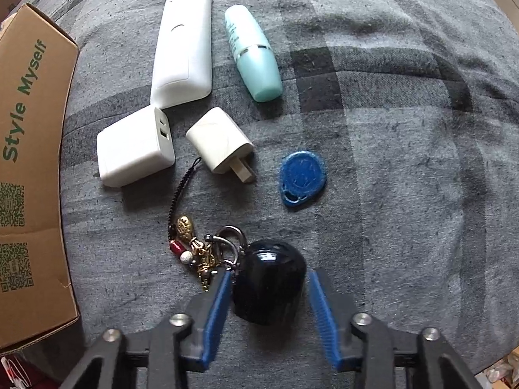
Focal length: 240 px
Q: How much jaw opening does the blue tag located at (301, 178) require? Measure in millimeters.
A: 27 millimeters.
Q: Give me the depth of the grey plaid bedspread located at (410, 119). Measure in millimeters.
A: 129 millimeters.
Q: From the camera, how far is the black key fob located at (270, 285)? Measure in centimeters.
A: 11.5 centimeters.
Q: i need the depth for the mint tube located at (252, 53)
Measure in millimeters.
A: 123 millimeters.
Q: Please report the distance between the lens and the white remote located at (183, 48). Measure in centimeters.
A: 13.1 centimeters.
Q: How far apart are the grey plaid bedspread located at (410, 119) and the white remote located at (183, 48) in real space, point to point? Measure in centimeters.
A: 16.3 centimeters.
